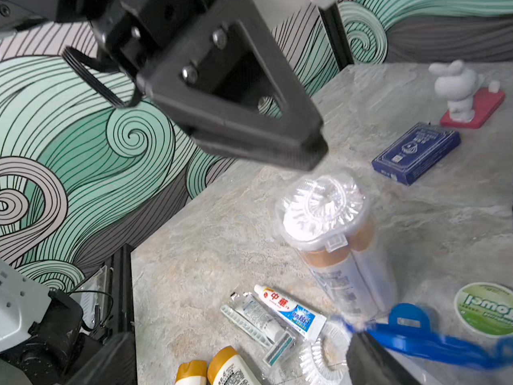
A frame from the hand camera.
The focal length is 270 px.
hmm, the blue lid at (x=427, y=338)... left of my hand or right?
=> My answer: right.
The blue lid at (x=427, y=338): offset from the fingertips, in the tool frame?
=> In the end effector's own frame, reaching the blue lid at (x=427, y=338) takes a move of 15.9 cm to the right, 11.6 cm down and 9.1 cm forward.
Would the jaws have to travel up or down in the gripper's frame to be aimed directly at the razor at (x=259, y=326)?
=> In the gripper's frame, the vertical direction toward the razor at (x=259, y=326) is down.
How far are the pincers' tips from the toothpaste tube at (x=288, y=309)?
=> roughly 24.6 cm
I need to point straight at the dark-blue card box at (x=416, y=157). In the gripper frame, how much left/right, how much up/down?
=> It's 24.3 cm to the right and 3.8 cm down in the gripper's frame.
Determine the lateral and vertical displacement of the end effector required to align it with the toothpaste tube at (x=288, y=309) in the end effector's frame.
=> To line the gripper up with the toothpaste tube at (x=288, y=309) in its own frame, it should move 6.2 cm to the right and 17.0 cm down.
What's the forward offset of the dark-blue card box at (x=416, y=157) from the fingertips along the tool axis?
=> Around 28.9 cm to go.
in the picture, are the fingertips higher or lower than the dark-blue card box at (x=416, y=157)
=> The fingertips are lower in the picture.
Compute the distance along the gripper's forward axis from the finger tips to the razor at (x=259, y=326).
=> 16.5 cm ahead.
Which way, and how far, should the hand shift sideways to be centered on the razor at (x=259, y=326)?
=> About 2.8 cm to the right.
